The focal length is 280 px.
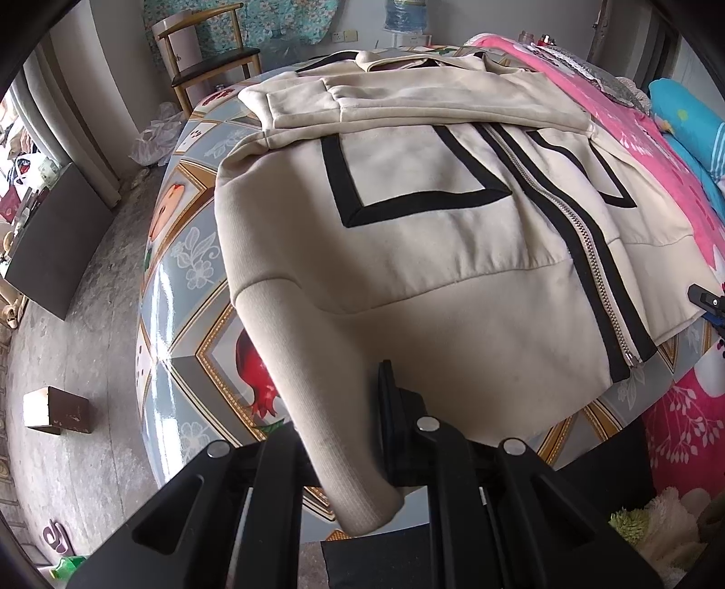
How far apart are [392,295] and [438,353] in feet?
0.117

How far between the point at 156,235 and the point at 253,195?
0.440 ft

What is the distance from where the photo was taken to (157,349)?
0.145 meters

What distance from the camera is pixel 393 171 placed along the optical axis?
0.574 feet

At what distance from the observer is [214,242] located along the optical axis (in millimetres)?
173

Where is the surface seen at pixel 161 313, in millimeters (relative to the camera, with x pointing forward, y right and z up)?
(155, -139, -6)

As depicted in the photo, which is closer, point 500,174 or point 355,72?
point 500,174

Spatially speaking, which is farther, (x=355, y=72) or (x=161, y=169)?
(x=161, y=169)

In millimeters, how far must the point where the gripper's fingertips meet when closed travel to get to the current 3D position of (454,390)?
44

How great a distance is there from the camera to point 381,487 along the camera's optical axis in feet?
0.221

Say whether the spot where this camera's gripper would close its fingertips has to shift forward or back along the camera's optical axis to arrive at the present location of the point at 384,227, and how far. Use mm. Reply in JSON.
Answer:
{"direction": "forward", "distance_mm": 22}

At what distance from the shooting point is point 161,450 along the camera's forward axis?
11.9 cm

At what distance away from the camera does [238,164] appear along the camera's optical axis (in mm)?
190

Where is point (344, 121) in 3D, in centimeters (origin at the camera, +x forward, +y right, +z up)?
(21.1, -1.7, 16.4)

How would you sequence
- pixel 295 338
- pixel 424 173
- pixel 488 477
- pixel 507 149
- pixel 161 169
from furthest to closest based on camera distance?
1. pixel 161 169
2. pixel 507 149
3. pixel 424 173
4. pixel 295 338
5. pixel 488 477

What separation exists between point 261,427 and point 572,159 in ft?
1.085

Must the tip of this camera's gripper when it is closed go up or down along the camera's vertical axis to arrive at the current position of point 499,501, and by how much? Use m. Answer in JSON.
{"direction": "down", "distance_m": 0.018}

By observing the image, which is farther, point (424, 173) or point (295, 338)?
point (424, 173)

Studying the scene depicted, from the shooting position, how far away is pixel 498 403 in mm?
114

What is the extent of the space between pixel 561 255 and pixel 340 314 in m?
0.145

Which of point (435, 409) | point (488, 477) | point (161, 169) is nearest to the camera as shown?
point (488, 477)

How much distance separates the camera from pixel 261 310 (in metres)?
0.099

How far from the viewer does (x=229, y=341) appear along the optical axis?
142mm

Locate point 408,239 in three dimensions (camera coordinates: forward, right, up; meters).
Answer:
(0.146, 0.024, 0.035)

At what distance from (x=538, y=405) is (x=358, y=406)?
0.309ft

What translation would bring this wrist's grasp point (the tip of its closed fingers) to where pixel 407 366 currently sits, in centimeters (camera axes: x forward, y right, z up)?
(-0.9, 2.0, 0.7)

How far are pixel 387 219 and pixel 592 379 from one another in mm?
157
